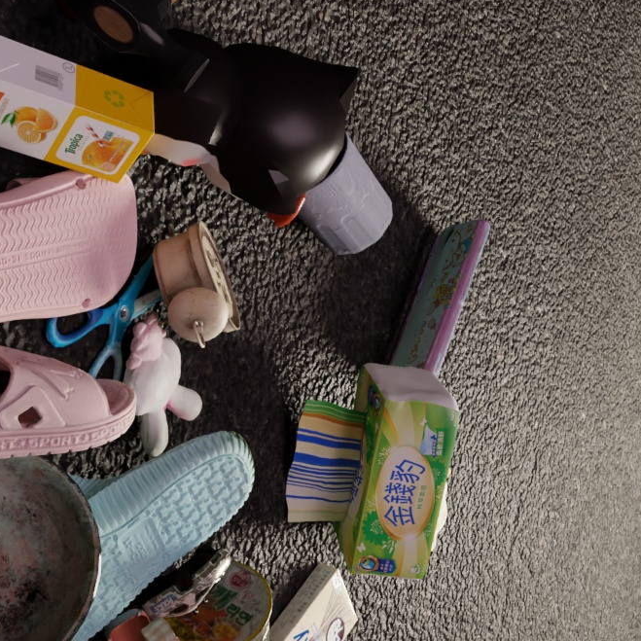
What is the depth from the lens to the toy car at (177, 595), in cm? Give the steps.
Edges: (145, 615), (231, 553)
Physical size across the view ≈ 8.7 cm
Size in the image = sqrt((231 - 145)^2 + (615 - 553)^2) = 106 px
Focal length ≈ 890 px
Depth = focal length * physical size / size in the image = 890 * 8.7 / 106 = 73.0 cm
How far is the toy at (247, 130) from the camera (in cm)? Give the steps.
Edges: (101, 68), (346, 132)
Physical size across the view ≈ 19.8 cm
Size in the image = sqrt((346 - 101)^2 + (132 - 68)^2) = 253 px
Depth = focal length * physical size / size in the image = 890 * 19.8 / 253 = 69.7 cm
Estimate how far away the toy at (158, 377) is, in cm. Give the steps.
Edges: (134, 325), (167, 444)
Physical size across the view ≈ 10.1 cm
Size in the image = sqrt((167 - 134)^2 + (444 - 325)^2) = 123 px
Depth = focal length * physical size / size in the image = 890 * 10.1 / 123 = 73.1 cm
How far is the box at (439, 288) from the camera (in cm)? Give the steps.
Edges: (466, 221), (414, 367)
Physical size across the view ≈ 17.6 cm
Size in the image = sqrt((466 - 414)^2 + (367 - 221)^2) = 155 px
Depth = focal length * physical size / size in the image = 890 * 17.6 / 155 = 101.1 cm
